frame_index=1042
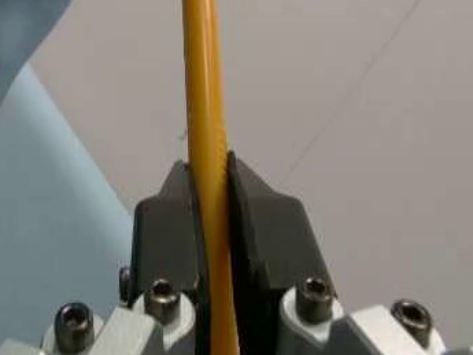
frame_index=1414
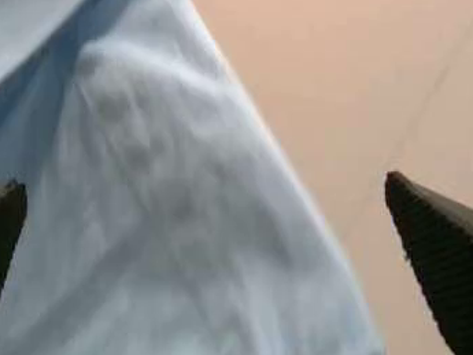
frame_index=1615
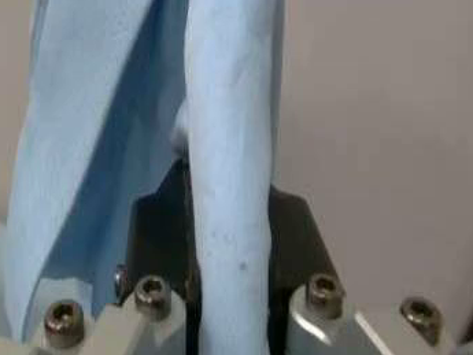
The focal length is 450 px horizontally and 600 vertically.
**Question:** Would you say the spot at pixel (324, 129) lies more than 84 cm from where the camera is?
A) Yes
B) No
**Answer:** B) No

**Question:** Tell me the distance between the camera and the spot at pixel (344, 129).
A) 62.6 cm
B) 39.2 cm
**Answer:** A) 62.6 cm

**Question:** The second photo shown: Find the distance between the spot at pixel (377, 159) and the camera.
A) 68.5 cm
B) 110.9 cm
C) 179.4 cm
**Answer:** A) 68.5 cm

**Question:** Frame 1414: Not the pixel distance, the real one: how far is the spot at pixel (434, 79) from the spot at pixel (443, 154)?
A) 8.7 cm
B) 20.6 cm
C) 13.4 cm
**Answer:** A) 8.7 cm

